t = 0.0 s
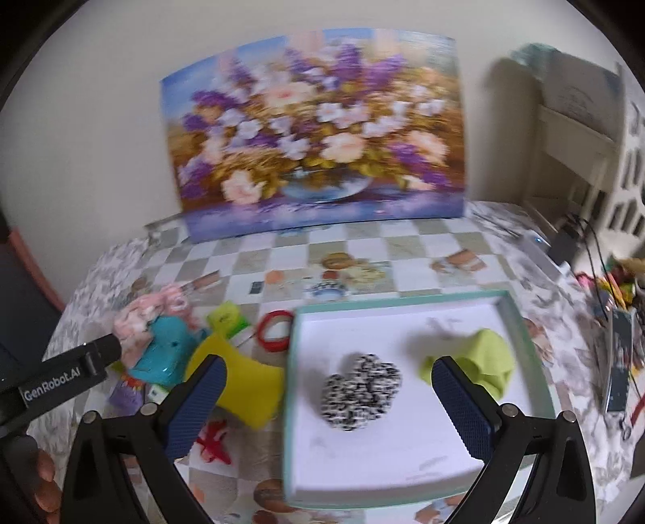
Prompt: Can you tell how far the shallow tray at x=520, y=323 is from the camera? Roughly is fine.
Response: 0.25 m

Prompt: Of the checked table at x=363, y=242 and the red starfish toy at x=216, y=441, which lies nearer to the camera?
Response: the red starfish toy

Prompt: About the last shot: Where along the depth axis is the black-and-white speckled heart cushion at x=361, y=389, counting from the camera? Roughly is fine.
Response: 0.23 m

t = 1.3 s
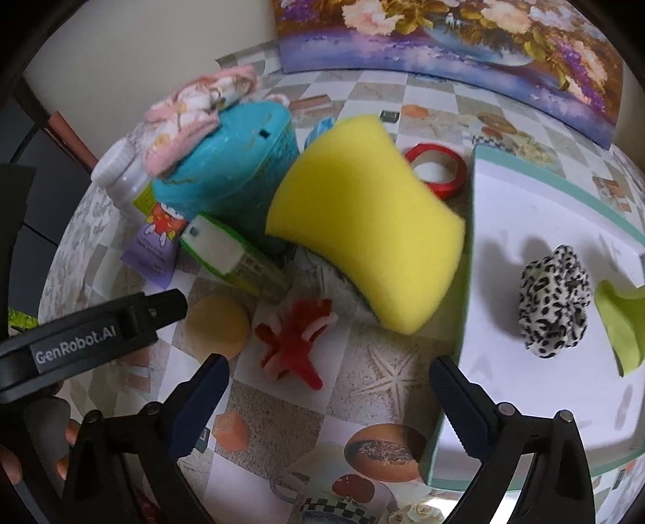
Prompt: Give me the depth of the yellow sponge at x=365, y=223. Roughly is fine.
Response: 0.10 m

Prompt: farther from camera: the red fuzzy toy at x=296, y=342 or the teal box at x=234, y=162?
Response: the red fuzzy toy

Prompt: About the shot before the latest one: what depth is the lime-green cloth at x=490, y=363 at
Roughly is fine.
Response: 0.20 m

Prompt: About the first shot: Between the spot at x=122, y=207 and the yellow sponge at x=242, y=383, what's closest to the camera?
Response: the yellow sponge at x=242, y=383

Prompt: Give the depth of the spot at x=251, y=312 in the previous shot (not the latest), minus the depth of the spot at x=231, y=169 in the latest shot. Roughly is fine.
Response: 0.25 m

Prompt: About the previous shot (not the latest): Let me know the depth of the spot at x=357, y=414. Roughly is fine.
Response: 0.21 m

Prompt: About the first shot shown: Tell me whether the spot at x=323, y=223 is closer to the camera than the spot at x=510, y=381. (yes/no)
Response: no

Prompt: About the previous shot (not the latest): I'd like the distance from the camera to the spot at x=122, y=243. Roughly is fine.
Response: 0.58 m

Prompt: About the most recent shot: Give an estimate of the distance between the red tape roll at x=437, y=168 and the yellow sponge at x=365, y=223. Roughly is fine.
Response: 0.14 m

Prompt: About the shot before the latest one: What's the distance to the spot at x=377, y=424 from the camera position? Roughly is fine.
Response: 0.22 m

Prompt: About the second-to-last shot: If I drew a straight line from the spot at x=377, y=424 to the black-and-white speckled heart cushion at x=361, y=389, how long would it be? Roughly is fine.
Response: 0.04 m

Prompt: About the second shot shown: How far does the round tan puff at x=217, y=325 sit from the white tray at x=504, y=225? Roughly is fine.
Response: 0.22 m

